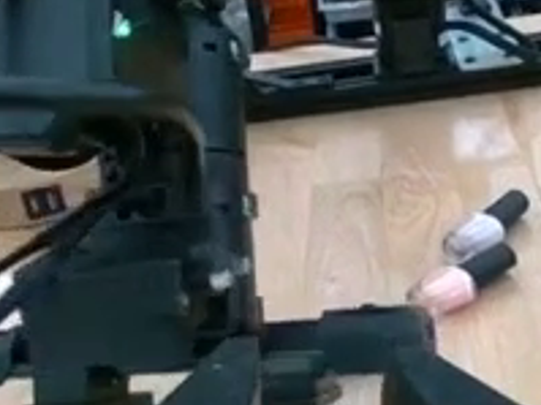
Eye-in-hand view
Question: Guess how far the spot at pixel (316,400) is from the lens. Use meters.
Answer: It's about 0.292 meters away.

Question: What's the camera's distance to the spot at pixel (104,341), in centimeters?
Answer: I'd say 26.2 centimeters.

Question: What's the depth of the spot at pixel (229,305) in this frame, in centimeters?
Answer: Close to 28.9 centimeters.

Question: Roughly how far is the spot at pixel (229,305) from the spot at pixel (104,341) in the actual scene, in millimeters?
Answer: About 46 millimeters.

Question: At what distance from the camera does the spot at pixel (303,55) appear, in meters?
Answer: 0.823 meters, roughly.

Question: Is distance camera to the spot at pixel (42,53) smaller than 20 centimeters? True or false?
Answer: False

